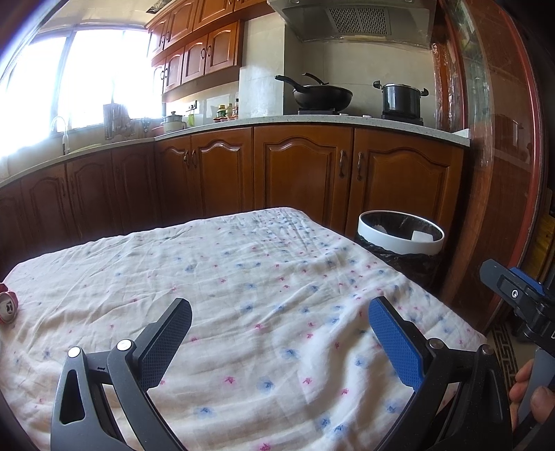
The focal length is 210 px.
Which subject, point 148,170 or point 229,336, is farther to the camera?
point 148,170

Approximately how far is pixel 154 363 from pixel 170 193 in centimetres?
164.1

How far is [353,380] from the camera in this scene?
0.159 metres

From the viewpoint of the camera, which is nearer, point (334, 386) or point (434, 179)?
point (334, 386)

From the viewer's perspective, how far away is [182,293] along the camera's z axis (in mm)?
272

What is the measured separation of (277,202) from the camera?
1089 mm

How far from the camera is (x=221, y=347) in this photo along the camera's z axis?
0.653 ft

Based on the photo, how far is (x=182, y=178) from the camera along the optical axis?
4.401 feet

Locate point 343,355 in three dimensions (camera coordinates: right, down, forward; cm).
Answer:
(6.2, 12.2, 18.8)

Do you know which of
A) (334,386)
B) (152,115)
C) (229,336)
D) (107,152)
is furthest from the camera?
(152,115)

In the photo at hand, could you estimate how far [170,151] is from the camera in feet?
4.304

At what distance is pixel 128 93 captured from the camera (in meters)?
1.375

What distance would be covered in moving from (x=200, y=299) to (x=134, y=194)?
1508 mm

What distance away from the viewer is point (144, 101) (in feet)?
5.098

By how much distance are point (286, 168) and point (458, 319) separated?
0.924 m

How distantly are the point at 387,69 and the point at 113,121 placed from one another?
2136 mm

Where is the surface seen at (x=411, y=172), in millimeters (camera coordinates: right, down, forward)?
(528, -253, 743)

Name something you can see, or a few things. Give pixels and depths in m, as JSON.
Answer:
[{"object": "cloth", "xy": [242, 295], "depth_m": 0.279}]
